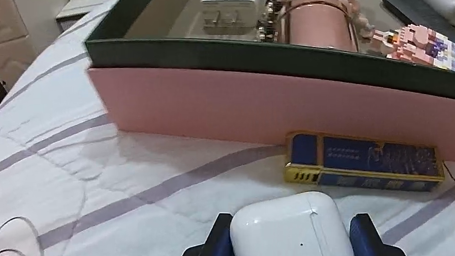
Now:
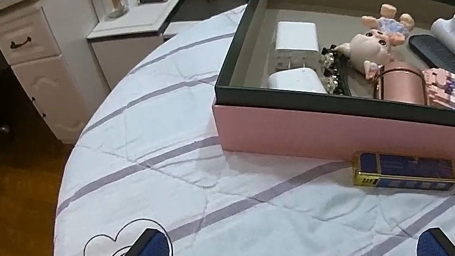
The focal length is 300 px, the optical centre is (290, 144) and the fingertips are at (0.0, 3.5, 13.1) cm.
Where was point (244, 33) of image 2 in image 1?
out of view
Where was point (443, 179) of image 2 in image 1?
[422, 175]
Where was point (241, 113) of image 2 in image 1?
[128, 78]
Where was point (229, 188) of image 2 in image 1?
[111, 181]
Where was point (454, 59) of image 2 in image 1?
[440, 20]
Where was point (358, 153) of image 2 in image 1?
[291, 134]
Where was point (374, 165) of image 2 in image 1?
[313, 153]
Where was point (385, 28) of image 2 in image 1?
out of view
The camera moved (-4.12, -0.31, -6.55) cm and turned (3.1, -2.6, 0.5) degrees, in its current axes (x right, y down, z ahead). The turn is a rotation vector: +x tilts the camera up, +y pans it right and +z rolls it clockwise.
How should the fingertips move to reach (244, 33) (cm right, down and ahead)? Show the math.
Same point in image 1: out of view, so can't triangulate
Depth ≈ 23.7 cm
Right of the camera ≈ -3.9 cm
Down from the camera ≈ -9.3 cm
Offset = (right, down, depth) − fingertips = (-3.9, -9.3, 23.7) − (0.0, 3.5, 13.1) = (-3.9, -12.8, 10.6) cm
Between the fingers? no
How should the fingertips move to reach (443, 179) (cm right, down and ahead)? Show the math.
Same point in image 1: (422, 175)
Lens distortion: too large to triangulate
Depth ≈ 19.6 cm
Right of the camera ≈ 11.1 cm
Down from the camera ≈ 2.5 cm
Offset = (right, down, depth) − fingertips = (11.1, 2.5, 19.6) − (0.0, 3.5, 13.1) = (11.1, -1.0, 6.5) cm
Between the fingers? no
